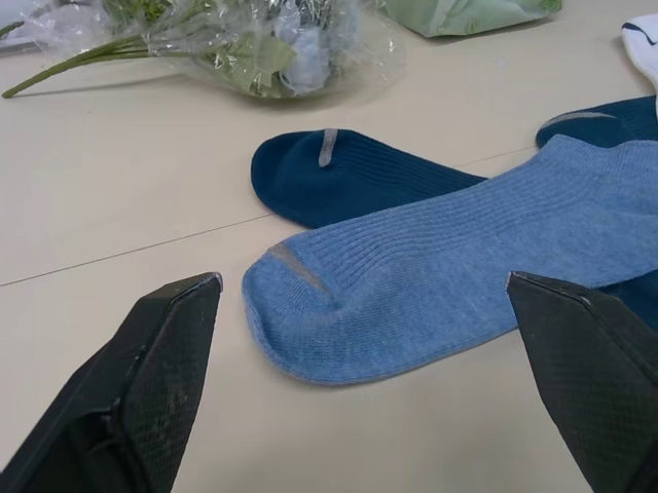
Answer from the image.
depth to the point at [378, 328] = 152mm
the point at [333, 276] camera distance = 169mm
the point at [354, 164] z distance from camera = 232mm
